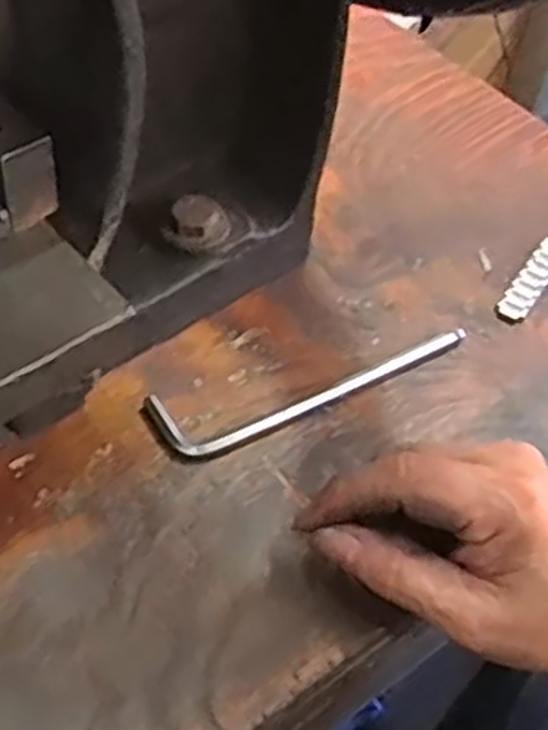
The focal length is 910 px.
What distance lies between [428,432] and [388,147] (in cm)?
19.7

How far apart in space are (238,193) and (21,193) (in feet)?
0.42

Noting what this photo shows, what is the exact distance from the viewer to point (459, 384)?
40.0 centimetres

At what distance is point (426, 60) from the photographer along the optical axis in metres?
0.56

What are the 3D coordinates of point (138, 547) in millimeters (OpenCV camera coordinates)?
(-51, 68, 335)

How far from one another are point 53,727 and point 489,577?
0.15m

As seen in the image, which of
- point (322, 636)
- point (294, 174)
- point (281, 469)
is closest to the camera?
point (322, 636)

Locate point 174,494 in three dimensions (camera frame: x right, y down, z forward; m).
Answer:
(-0.039, 0.050, 0.351)

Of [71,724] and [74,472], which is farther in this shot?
[74,472]

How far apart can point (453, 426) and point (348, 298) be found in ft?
0.27

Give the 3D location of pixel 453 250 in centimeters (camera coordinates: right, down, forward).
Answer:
(8.7, -5.6, 45.9)

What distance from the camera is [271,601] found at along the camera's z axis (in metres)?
0.33

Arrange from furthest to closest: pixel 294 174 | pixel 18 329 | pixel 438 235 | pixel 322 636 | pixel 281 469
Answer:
pixel 438 235 → pixel 294 174 → pixel 281 469 → pixel 322 636 → pixel 18 329

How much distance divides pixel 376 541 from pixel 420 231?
0.21 m

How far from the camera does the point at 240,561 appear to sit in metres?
0.34

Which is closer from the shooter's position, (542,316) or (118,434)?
(118,434)

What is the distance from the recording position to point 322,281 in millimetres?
435

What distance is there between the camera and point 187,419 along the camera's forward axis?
0.38m

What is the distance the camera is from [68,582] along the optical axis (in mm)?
321

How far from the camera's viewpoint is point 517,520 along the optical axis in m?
0.29

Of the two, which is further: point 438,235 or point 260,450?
point 438,235

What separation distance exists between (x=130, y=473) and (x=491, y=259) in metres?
0.21

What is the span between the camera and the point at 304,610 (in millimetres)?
328
